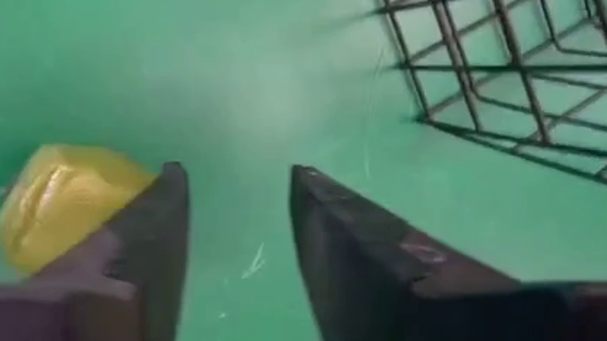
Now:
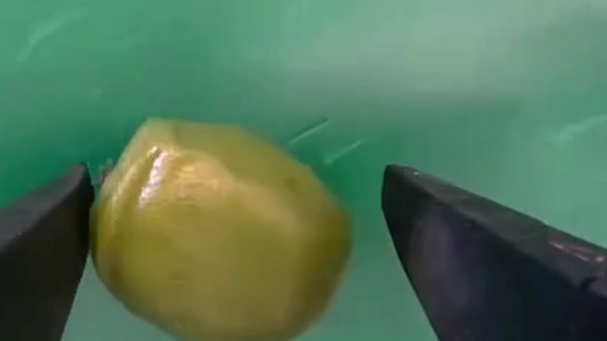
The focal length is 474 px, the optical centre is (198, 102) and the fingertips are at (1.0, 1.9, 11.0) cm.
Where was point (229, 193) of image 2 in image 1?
[104, 194]
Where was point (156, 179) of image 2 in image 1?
[54, 188]
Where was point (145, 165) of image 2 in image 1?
[45, 178]
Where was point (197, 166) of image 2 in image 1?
[82, 177]
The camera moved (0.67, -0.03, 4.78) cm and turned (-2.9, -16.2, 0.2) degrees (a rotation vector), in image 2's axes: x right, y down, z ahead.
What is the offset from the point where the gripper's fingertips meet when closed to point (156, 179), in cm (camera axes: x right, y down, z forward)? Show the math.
Match in image 1: (54, 188)
Lens distortion: small
With the camera's turn undone = (54, 188) rotated by (2.9, 16.2, -0.2) degrees = (193, 160)
Shift in x = 193 − 156 = 37 px
Pixels from centre = 193 − 198 = -5 px
Depth = (focal length × move right − pixels from centre × move ahead) / shift = (474 × 0.67 − (-5) × 4.78) / 37 = (317.58 − (-23.9)) / 37 = 341.48 / 37 = 9.2 cm
Right of the camera = (x − centre x) × depth / focal length = (156 − 198) × 9.2 / 474 = -0.8 cm
Down from the camera = (y − centre y) × depth / focal length = (179 − 102) × 9.2 / 474 = 1.5 cm
Offset = (right, down, depth) − fingertips = (-0.8, 1.5, 9.2) − (1.0, 1.9, 11.0) = (-1.8, -0.4, -1.8) cm
Between the fingers? yes
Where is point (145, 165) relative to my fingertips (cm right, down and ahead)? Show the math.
Match in image 1: (45, 178)
Lens distortion: small
With the camera's turn undone = (45, 178) rotated by (2.9, 16.2, -0.2) degrees = (185, 151)
Shift in x = 185 − 145 = 40 px
Pixels from centre = 185 − 198 = -13 px
Depth = (focal length × move right − pixels from centre × move ahead) / shift = (474 × 0.67 − (-13) × 4.78) / 40 = (317.58 − (-62.14)) / 40 = 379.72 / 40 = 9.5 cm
Right of the camera = (x − centre x) × depth / focal length = (145 − 198) × 9.5 / 474 = -1.1 cm
Down from the camera = (y − centre y) × depth / focal length = (165 − 102) × 9.5 / 474 = 1.3 cm
Offset = (right, down, depth) − fingertips = (-1.1, 1.3, 9.5) − (1.0, 1.9, 11.0) = (-2.1, -0.6, -1.5) cm
Between the fingers? maybe
